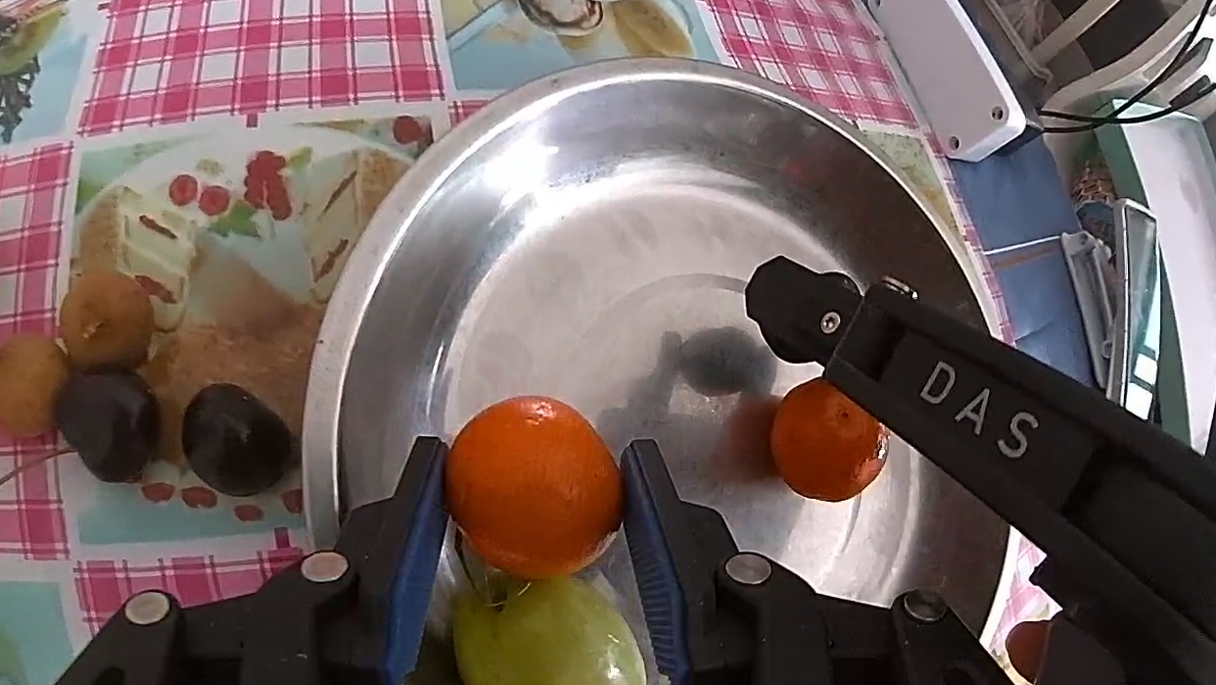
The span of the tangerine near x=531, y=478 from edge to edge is 0.031 meters.
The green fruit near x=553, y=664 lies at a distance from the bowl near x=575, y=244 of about 0.116 meters.
